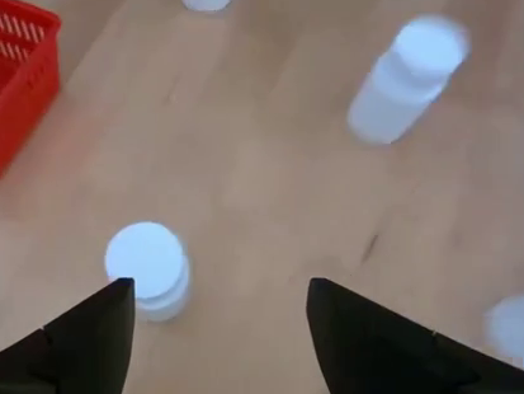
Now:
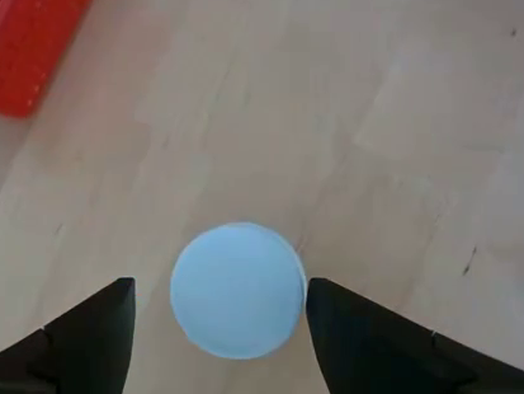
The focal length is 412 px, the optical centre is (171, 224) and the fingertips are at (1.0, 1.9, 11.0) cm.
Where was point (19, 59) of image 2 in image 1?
[1, 135]
